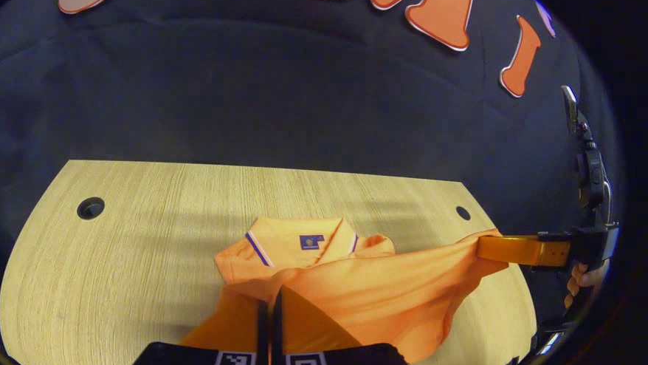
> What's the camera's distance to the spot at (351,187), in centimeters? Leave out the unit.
52.3
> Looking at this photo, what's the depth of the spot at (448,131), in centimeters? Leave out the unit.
51.3
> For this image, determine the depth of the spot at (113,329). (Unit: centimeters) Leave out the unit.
14.1
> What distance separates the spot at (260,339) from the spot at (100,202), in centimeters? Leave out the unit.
41.5
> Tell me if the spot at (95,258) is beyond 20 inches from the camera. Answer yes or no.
no
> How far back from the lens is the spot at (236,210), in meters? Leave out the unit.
0.377
